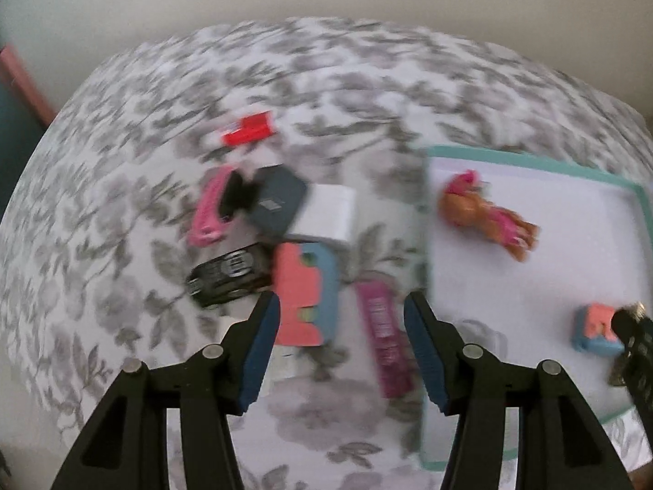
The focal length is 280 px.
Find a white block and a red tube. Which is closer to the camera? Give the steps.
White block: pixel (330, 213), depth: about 19.1 cm
Red tube: pixel (249, 130), depth: about 24.3 cm
Comparison: 19.1 < 24.3
Closer to the camera: white block
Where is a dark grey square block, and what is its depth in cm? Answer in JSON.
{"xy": [279, 202], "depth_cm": 18.0}
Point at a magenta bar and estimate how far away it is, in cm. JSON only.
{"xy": [385, 342], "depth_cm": 16.9}
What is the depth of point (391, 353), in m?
0.167
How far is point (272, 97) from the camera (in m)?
0.281
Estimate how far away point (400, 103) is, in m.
0.264
